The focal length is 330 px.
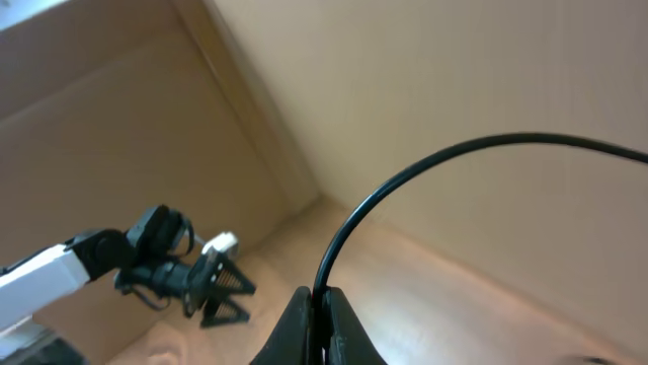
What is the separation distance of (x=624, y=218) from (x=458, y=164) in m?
0.19

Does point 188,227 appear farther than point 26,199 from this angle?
No

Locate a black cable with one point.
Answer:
(405, 176)

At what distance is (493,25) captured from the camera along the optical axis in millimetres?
299

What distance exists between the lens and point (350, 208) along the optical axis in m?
0.93

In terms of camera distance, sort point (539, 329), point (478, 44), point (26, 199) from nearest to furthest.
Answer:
point (478, 44), point (539, 329), point (26, 199)

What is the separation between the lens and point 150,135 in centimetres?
82.1

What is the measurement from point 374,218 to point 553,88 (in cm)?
58.3

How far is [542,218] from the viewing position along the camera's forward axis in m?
0.40

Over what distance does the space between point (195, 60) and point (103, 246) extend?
0.56 meters

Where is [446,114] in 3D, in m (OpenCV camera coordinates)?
(0.159, -0.086, 0.416)

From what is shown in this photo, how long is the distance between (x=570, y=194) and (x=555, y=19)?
182mm

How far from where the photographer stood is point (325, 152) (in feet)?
2.73

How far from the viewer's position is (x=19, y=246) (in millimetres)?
746

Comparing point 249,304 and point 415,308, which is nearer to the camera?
point 415,308

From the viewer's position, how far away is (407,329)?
573 mm

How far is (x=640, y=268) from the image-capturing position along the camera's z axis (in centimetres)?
32.8

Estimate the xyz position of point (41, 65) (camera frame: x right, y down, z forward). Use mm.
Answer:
(-604, -250, 701)
